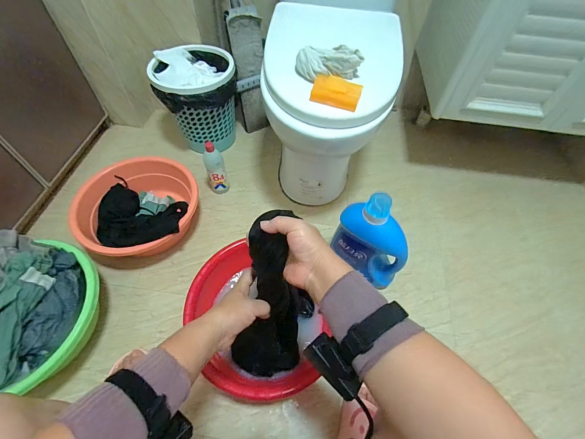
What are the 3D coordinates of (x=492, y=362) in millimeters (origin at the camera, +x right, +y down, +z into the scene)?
(503, 359, 712)

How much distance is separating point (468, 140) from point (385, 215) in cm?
70.9

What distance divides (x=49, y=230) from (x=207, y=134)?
23.05 inches

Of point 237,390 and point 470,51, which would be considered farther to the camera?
point 470,51

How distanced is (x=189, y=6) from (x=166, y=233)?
69.5cm

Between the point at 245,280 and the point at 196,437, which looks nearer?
the point at 245,280

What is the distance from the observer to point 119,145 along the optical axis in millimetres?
1076

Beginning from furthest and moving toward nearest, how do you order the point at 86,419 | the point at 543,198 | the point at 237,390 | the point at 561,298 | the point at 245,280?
the point at 543,198, the point at 561,298, the point at 237,390, the point at 245,280, the point at 86,419

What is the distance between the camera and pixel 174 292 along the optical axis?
0.78 meters

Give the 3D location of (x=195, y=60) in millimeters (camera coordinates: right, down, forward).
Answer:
(-315, -519, 927)

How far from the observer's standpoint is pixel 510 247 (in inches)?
34.81

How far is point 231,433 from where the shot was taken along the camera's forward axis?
632mm

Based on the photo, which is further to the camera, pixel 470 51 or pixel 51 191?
pixel 51 191

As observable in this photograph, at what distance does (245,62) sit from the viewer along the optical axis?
947mm

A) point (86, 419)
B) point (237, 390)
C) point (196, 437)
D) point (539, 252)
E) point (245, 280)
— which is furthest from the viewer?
point (539, 252)

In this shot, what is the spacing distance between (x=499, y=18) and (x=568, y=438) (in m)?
0.95

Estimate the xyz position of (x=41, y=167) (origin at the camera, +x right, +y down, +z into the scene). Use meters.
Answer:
(-0.808, -0.166, 0.912)

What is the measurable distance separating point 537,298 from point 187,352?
935 mm

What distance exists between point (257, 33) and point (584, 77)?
0.88m

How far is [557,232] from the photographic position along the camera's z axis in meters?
0.91

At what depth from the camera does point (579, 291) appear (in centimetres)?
79.4

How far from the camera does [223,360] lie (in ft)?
2.09

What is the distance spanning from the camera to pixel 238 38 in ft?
2.95
